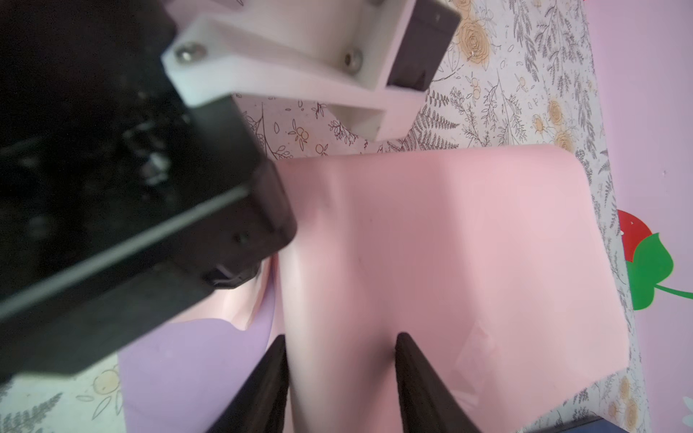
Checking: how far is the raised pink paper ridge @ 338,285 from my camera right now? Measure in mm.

93 millimetres

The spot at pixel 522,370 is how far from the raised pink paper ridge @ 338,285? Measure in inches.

4.2 inches

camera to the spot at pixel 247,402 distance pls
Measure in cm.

6.3 centimetres

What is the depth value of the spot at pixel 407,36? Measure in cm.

7.4 centimetres

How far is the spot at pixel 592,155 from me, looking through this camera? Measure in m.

0.321 metres

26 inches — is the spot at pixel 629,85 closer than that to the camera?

yes

